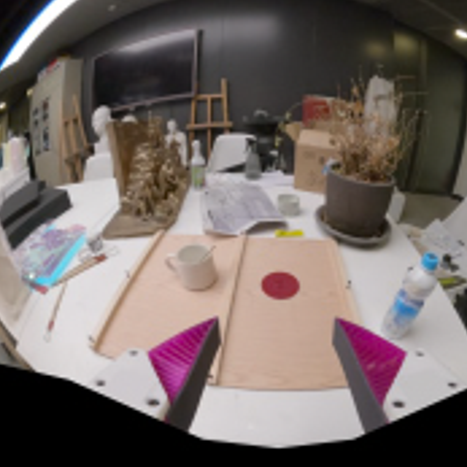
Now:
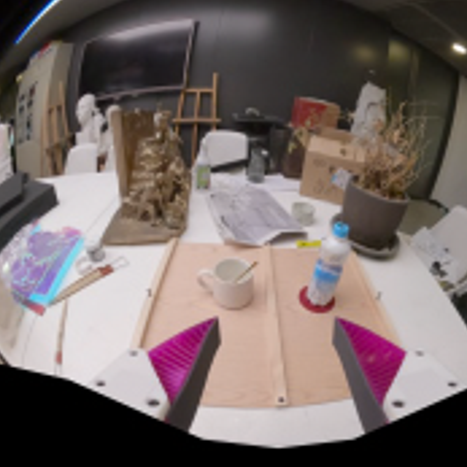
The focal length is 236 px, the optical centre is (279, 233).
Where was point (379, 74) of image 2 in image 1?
[387, 68]
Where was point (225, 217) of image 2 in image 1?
[212, 211]
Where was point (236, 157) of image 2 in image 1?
[245, 159]
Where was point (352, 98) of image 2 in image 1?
[360, 93]
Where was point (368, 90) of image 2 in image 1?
[375, 84]
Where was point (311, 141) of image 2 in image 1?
[301, 134]
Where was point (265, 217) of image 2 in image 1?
[251, 210]
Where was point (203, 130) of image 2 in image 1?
[216, 135]
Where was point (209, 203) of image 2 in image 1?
[201, 200]
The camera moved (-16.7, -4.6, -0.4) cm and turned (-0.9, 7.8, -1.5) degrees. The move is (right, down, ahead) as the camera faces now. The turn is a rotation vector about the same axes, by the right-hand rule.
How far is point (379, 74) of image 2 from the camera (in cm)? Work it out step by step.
In image 1: (387, 68)
Lens distortion: too large to triangulate
Estimated depth ≈ 218.3 cm
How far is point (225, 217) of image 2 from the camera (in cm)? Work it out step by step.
In image 1: (212, 211)
Lens distortion: small
Corrected for the turn = (212, 211) rotated by (0.9, -7.8, 1.5) degrees = (176, 204)
Disparity in x = 176 - 225 = -49 px
Pixels from centre = 176 - 279 = -103 px
Depth = (focal length · move right - pixels from centre · move ahead) / disparity = (236 · (-16.7) - (-103) · (-0.4)) / (-49) = (-3941.2 - 41.2) / (-49) = -3982.4 / (-49) = 81.3 cm
